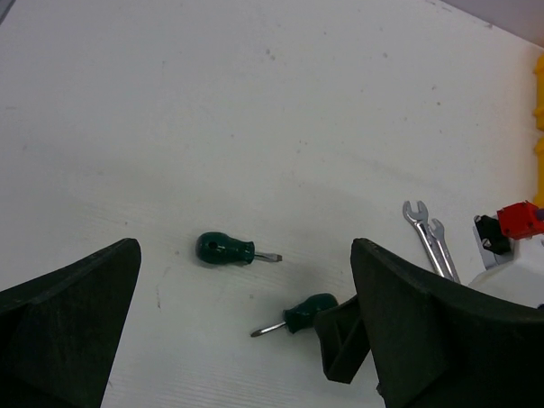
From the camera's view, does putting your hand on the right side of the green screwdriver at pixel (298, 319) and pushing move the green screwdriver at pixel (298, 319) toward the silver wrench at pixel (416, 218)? no
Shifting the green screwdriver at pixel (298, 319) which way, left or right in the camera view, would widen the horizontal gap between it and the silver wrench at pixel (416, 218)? left
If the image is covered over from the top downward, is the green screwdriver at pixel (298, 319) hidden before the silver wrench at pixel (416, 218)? no
